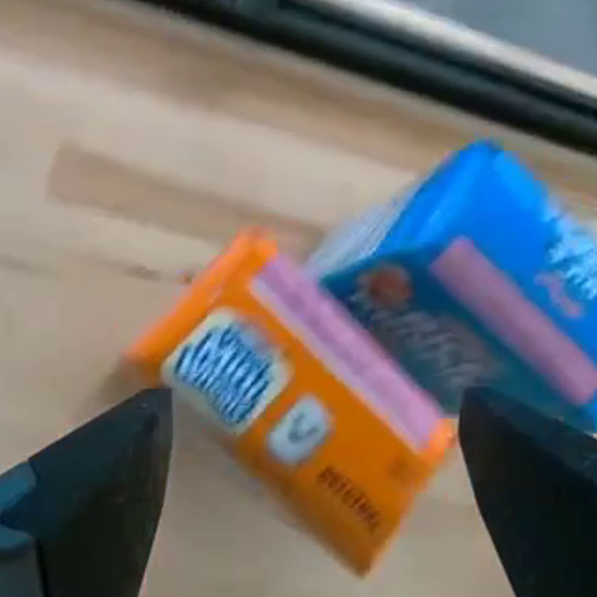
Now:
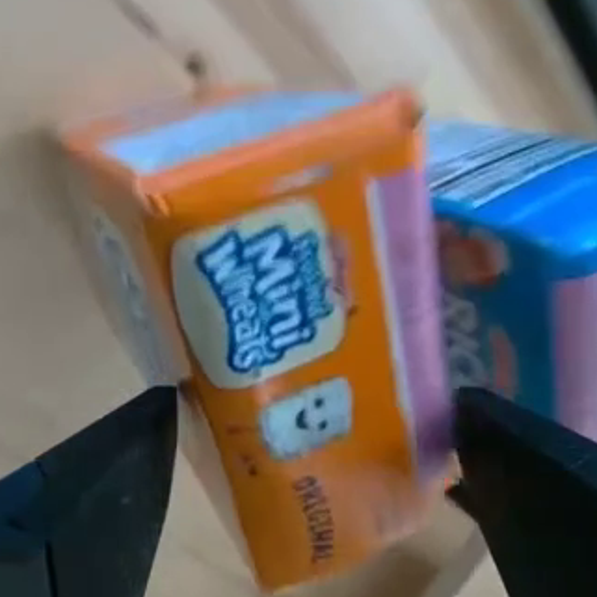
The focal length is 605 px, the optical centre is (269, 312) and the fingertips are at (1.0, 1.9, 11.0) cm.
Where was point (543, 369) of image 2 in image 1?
[477, 321]
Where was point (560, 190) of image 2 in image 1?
[416, 209]
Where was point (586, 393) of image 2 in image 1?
[514, 319]
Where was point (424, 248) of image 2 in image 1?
[306, 294]
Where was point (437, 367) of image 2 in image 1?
[381, 356]
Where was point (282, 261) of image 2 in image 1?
[224, 348]
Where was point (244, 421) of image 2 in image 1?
[258, 452]
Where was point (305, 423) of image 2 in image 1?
[298, 435]
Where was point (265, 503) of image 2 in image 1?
[310, 503]
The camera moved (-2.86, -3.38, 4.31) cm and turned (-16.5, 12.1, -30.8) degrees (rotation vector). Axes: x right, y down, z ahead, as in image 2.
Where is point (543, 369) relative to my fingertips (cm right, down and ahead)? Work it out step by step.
In image 1: (477, 321)
Lens distortion: small
Without the rotation = (477, 321) rotated by (16.5, -12.1, 30.8) degrees = (362, 225)
Shift in x = 362 - 543 = -181 px
Pixels from centre = 362 - 269 = 93 px
Depth = (focal length * move right - pixels from centre * move ahead) / shift = (605 * (-2.86) - 93 * 4.31) / (-181) = (-1730.3 - 400.83) / (-181) = -2131.13 / (-181) = 11.8 cm
Right of the camera = (x - centre x) * depth / focal length = (543 - 269) * 11.8 / 605 = 5.3 cm
Down from the camera = (y - centre y) * depth / focal length = (369 - 312) * 11.8 / 605 = 1.1 cm
From the fingertips = (right, down, depth) - fingertips = (5.3, 1.1, 11.8) - (1.0, 1.9, 11.0) = (4.3, -0.8, 0.8) cm
Between the fingers? maybe
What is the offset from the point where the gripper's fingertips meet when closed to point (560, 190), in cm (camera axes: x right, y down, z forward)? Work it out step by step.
In image 1: (416, 209)
Lens distortion: small
Without the rotation = (416, 209) rotated by (16.5, -12.1, 30.8) degrees = (377, 94)
Shift in x = 377 - 560 = -183 px
Pixels from centre = 377 - 269 = 108 px
Depth = (focal length * move right - pixels from centre * move ahead) / shift = (605 * (-2.86) - 108 * 4.31) / (-183) = (-1730.3 - 465.48) / (-183) = -2195.78 / (-183) = 12.0 cm
Right of the camera = (x - centre x) * depth / focal length = (560 - 269) * 12.0 / 605 = 5.8 cm
Down from the camera = (y - centre y) * depth / focal length = (190 - 312) * 12.0 / 605 = -2.4 cm
From the fingertips = (right, down, depth) - fingertips = (5.8, -2.4, 12.0) - (1.0, 1.9, 11.0) = (4.8, -4.3, 1.0) cm
Between the fingers? no
